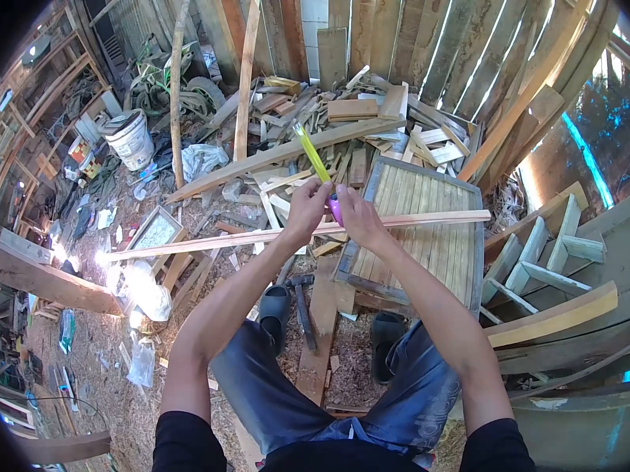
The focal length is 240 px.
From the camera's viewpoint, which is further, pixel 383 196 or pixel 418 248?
pixel 383 196

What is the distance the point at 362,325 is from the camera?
785 millimetres

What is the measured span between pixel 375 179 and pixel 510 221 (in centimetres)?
93.4

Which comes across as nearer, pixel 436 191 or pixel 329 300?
pixel 436 191

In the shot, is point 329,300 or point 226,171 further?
point 226,171

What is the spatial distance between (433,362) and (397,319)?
43.1 cm

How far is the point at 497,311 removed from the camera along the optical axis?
28.11 inches

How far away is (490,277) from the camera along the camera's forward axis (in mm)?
648

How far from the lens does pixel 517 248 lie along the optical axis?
24.98 inches

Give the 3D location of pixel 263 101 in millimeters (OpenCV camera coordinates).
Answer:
(-279, -698, 1104)

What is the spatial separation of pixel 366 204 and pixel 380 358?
1.770 feet

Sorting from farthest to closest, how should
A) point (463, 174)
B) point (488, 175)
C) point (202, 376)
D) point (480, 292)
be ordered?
point (488, 175), point (463, 174), point (480, 292), point (202, 376)

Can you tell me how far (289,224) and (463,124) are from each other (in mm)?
1237

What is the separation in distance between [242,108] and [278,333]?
3.282ft

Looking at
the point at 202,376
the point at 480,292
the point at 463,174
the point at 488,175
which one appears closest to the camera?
the point at 202,376

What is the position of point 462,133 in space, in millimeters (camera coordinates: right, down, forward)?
(759, -548, 1009)

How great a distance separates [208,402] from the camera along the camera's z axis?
22.2 cm

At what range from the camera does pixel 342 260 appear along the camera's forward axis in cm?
52.1

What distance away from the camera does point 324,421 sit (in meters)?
0.393

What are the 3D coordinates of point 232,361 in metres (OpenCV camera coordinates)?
(-0.131, 0.190, 0.320)

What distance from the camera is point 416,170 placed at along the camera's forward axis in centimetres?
64.2

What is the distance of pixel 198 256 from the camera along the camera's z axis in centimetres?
91.4

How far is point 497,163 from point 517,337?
2.714 feet
